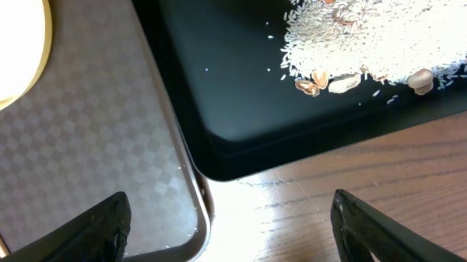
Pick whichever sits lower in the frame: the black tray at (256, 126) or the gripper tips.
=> The gripper tips are lower in the frame.
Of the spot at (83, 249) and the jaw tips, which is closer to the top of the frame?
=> The jaw tips are nearer the top of the frame than the spot at (83, 249).
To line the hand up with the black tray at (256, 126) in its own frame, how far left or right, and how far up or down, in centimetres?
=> The gripper should go 2.8 cm right and 3.2 cm down.
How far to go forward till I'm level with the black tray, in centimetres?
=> The black tray: 14.3 cm.
